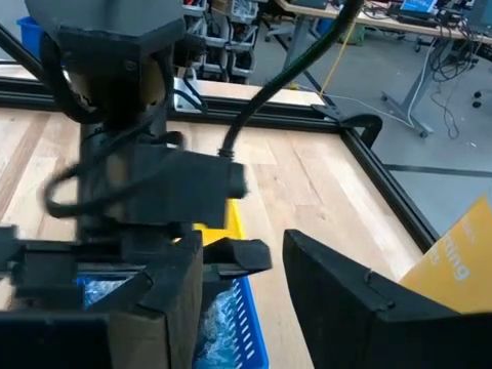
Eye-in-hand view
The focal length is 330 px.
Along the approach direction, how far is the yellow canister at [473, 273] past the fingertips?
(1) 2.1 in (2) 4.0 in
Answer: (2) 4.0 in
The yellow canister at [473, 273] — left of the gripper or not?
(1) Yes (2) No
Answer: (2) No
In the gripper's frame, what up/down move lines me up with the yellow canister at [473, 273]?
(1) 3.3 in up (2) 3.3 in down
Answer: (2) 3.3 in down
